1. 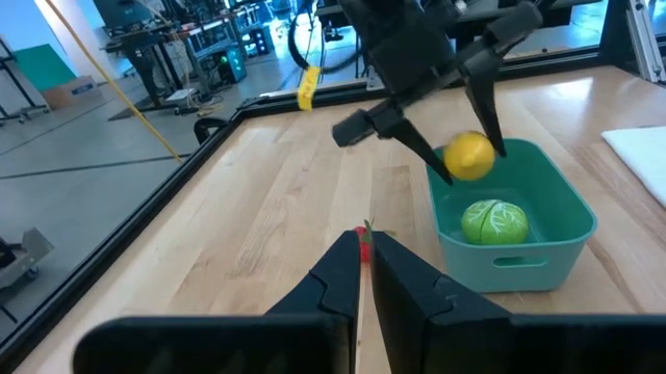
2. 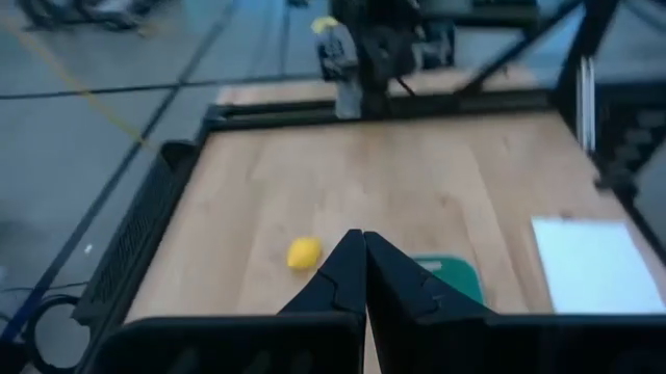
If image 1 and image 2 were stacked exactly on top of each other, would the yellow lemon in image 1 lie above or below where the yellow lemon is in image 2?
above
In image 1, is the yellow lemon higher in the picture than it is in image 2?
yes
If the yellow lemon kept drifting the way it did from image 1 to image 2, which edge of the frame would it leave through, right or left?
left
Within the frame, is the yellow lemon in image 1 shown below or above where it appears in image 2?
above
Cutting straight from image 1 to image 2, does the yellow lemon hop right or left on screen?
left
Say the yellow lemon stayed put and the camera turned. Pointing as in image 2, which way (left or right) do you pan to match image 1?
left
